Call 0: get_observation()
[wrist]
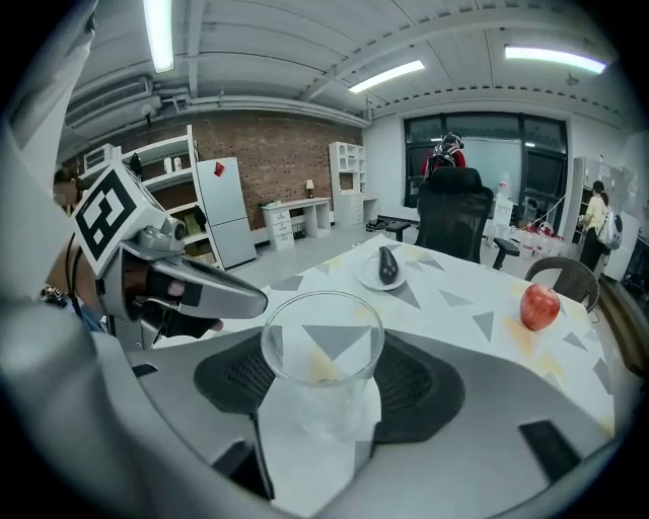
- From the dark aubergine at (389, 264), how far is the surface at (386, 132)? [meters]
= 4.24
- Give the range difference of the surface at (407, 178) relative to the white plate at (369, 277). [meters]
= 2.93
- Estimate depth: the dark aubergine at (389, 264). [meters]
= 0.31
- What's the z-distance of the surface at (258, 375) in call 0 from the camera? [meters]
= 0.07
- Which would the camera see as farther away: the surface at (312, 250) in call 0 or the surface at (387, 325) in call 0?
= surface at (312, 250) in call 0
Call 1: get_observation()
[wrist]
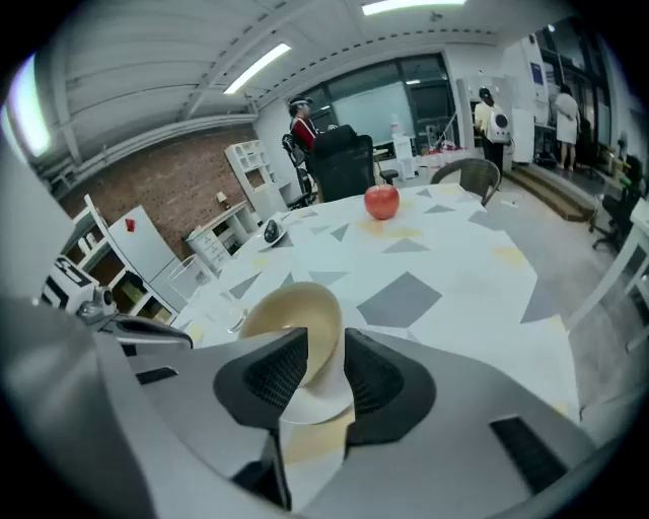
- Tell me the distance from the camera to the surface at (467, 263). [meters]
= 0.17
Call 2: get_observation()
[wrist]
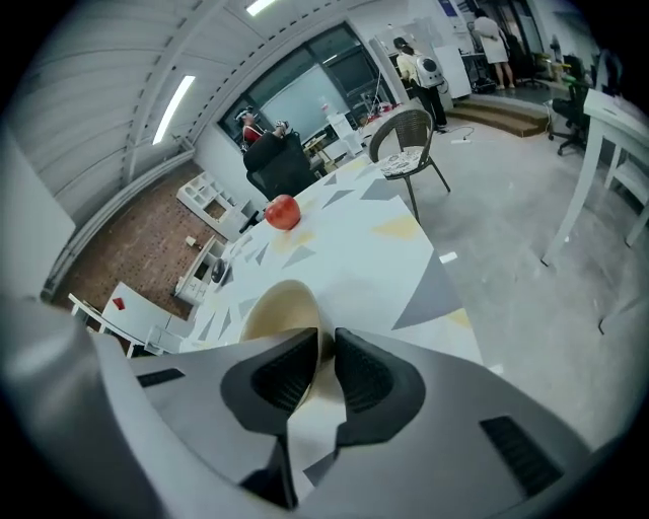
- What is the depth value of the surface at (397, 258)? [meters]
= 0.15
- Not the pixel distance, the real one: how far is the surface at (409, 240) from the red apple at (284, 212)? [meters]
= 0.25
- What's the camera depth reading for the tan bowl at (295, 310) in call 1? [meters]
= 0.18
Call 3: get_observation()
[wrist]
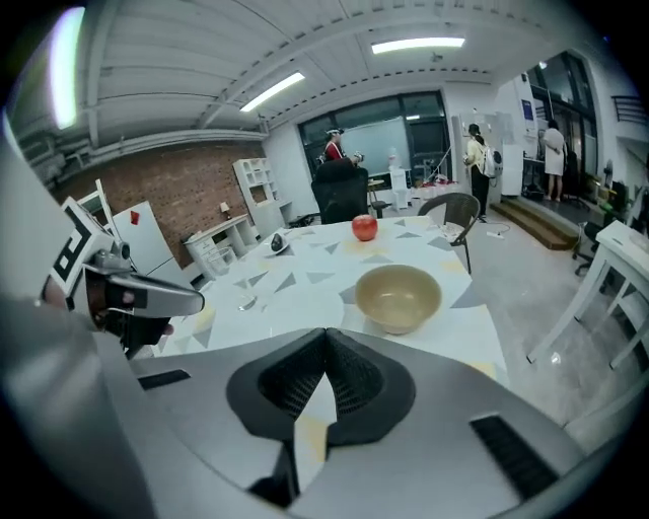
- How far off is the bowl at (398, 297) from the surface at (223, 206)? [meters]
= 3.58
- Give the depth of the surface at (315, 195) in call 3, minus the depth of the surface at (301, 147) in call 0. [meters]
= -1.43
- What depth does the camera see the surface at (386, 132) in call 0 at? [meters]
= 3.02
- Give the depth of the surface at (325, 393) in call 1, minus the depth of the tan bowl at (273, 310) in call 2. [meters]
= -0.04
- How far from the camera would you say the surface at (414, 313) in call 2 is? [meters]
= 0.11
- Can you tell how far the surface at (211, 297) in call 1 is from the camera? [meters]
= 0.18
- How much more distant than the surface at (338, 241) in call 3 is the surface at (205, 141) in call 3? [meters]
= 1.79
